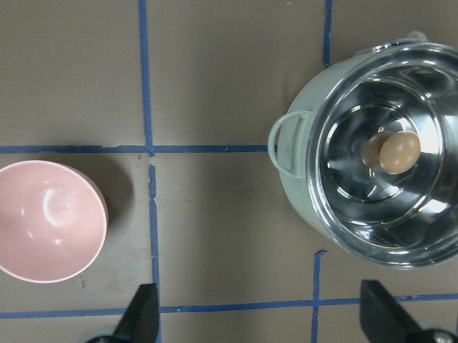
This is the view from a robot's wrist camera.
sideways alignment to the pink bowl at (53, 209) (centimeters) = left by 25.2
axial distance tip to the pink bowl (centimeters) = 28.4
